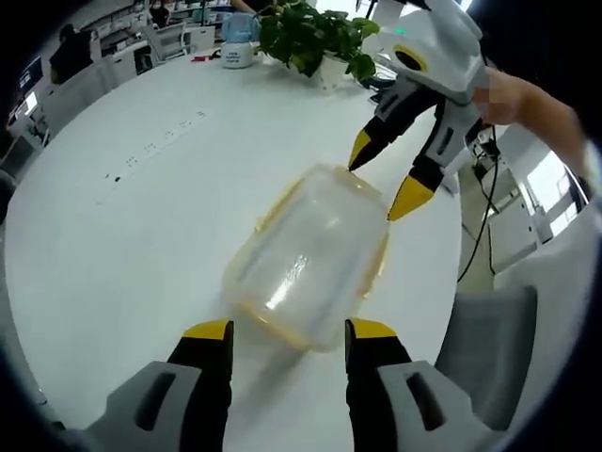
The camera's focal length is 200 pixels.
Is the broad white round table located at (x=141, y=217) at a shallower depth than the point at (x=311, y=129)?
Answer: Yes.
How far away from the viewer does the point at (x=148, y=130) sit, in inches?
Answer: 11.1 inches.
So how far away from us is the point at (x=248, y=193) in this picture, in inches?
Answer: 10.3 inches.
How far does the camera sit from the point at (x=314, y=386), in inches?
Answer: 6.6 inches.
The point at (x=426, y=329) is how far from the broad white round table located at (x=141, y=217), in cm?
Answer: 43.5 centimetres.
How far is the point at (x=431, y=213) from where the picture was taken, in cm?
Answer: 33.3 centimetres.
